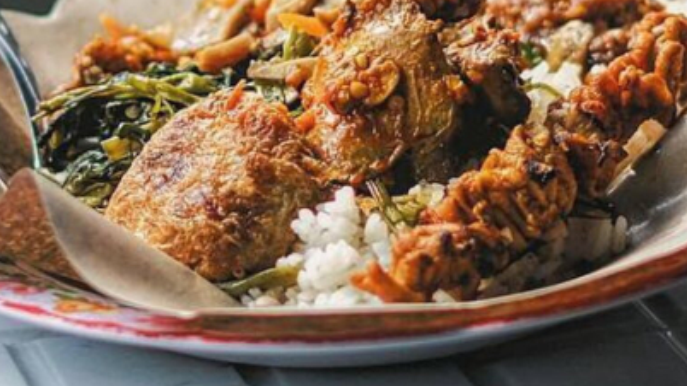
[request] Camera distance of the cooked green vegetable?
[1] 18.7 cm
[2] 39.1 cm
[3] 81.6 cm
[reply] [3] 81.6 cm
